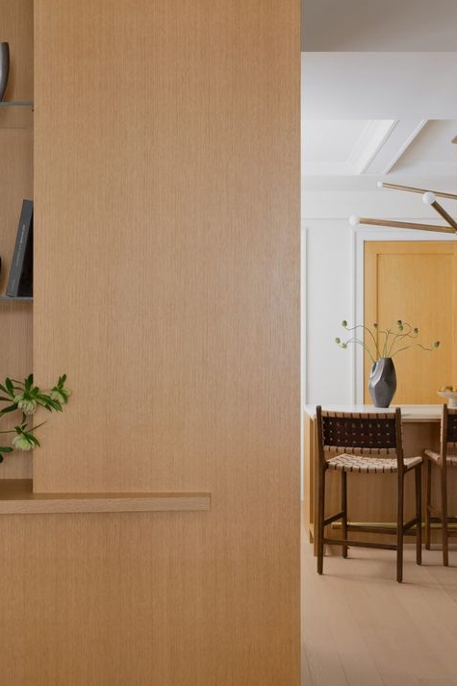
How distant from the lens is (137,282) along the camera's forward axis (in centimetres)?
245

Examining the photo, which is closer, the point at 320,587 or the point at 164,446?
the point at 164,446

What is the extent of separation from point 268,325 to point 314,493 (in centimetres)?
339

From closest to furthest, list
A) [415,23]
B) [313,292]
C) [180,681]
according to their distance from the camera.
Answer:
1. [180,681]
2. [415,23]
3. [313,292]

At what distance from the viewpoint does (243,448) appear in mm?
2444

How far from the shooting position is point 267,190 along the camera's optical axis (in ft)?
8.03

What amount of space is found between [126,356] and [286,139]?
2.48 feet

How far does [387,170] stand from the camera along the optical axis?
6.78 meters

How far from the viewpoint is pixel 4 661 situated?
241cm

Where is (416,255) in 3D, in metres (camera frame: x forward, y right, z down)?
(7.82, 1.69, -0.78)

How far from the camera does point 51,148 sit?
8.04ft

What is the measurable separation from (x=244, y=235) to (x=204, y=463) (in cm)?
65

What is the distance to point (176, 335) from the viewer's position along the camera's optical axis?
245 cm

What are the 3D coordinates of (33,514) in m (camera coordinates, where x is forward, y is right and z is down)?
(2.41, -0.55, 0.48)

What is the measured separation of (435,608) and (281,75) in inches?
117

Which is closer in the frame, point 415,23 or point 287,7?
point 287,7

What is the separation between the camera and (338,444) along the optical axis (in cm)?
506

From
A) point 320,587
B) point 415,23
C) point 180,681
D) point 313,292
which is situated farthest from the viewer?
point 313,292

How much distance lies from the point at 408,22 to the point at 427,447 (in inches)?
115

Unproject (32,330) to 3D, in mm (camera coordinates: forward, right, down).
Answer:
(2651, -599, -38)

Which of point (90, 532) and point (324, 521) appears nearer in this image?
point (90, 532)

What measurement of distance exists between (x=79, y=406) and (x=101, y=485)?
0.76 feet

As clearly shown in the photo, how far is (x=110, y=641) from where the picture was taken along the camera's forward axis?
2.41m
